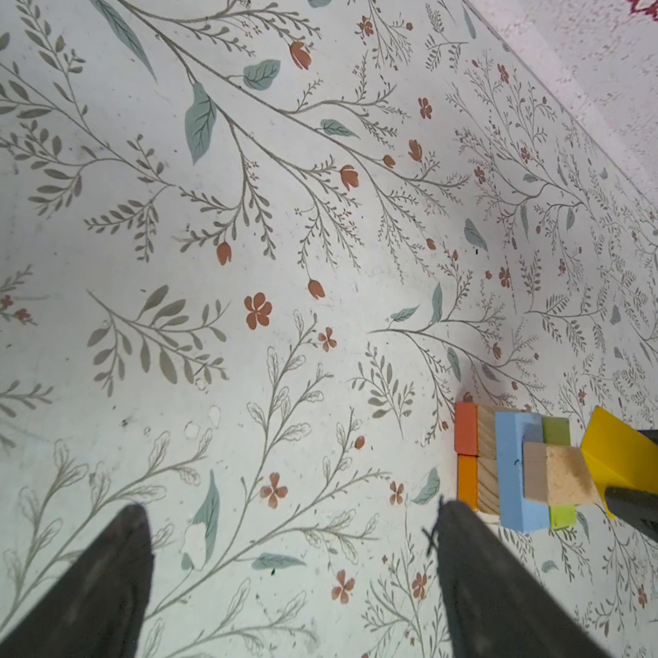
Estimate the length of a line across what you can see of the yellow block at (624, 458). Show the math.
Physical size ~ 3.7 cm
Edges: (600, 496), (641, 434)
Size in the image = sqrt((641 - 600)**2 + (496 - 434)**2) = 74 px
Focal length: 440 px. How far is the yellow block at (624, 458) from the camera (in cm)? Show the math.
Distance from the camera = focal length * physical size / size in the image = 440 * 3.7 / 74 = 22.0 cm
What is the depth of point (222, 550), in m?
0.19
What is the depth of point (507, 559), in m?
0.07
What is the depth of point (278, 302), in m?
0.23
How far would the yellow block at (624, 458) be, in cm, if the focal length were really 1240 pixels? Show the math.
Distance from the camera = focal length * physical size / size in the image = 1240 * 3.7 / 74 = 62.0 cm
